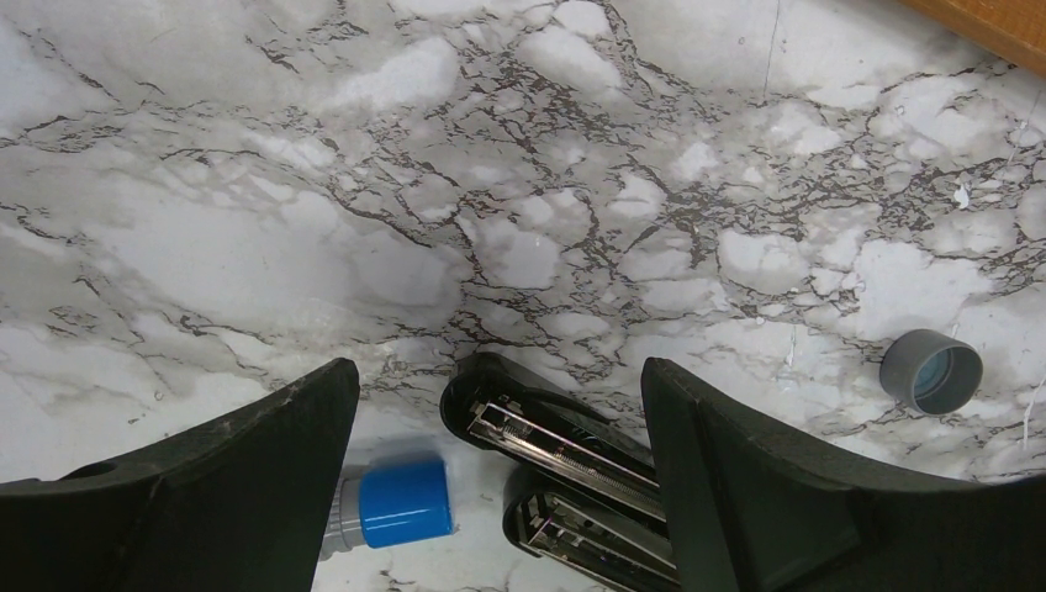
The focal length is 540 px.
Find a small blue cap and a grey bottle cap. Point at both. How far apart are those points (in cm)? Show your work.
Small blue cap: at (405, 500), depth ~ 18.9 cm
Grey bottle cap: at (931, 369), depth ~ 22.6 cm
Offset across the image ~ 22.0 cm
Depth offset = 22.6 - 18.9 = 3.7 cm
Straight-line distance = sqrt(offset across the image**2 + depth offset**2) = sqrt(22.0**2 + 3.7**2) = 22.3 cm
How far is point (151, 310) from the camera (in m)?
0.181
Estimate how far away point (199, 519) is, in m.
0.074
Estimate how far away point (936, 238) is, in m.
0.211
